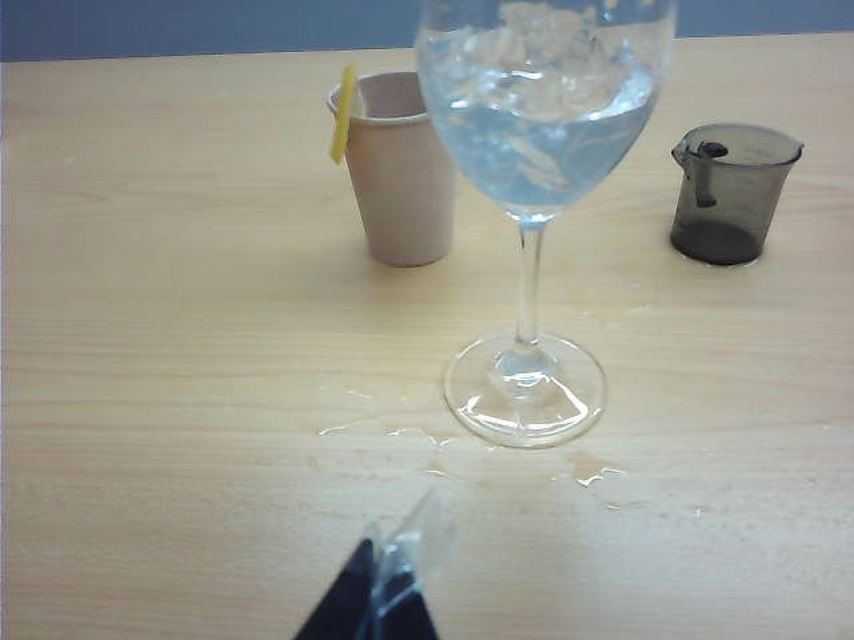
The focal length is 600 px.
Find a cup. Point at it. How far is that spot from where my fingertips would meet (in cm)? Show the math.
Where the fingertips would meet: at (379, 564), depth ≈ 9.5 cm
Cup: at (398, 163), depth ≈ 31.2 cm
Ahead = object depth - fingertip depth = 31.2 - 9.5 = 21.7 cm
Right of the fingertips ≈ -1.1 cm
Down from the fingertips ≈ -12.0 cm
Distance = √(ahead² + right² + down²) = √(21.7² + (-1.1)² + (-12.0)²) = 24.8 cm
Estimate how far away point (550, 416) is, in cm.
26.1
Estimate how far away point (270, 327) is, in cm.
32.2
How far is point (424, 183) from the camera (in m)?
0.324
